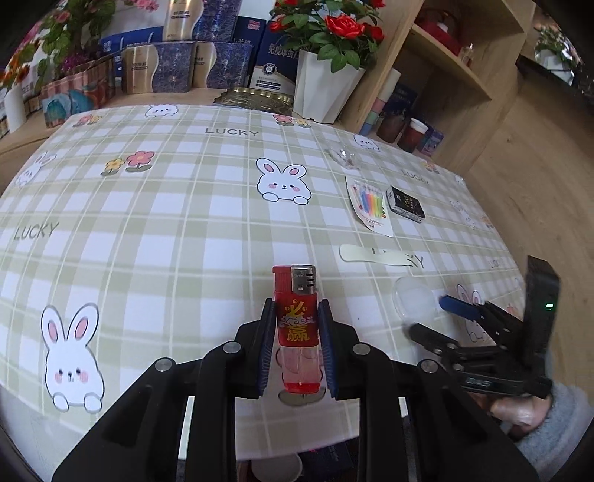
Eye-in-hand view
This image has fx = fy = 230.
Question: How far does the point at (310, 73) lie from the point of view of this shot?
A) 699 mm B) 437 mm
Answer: B) 437 mm

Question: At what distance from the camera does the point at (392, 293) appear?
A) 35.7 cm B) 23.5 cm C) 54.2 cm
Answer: B) 23.5 cm

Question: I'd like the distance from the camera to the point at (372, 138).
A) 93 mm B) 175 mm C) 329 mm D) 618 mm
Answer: D) 618 mm

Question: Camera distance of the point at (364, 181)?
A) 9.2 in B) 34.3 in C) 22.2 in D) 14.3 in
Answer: D) 14.3 in

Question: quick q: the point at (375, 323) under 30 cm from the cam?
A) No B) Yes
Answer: B) Yes

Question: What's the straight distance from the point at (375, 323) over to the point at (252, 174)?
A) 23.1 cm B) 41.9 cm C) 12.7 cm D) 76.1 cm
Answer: A) 23.1 cm

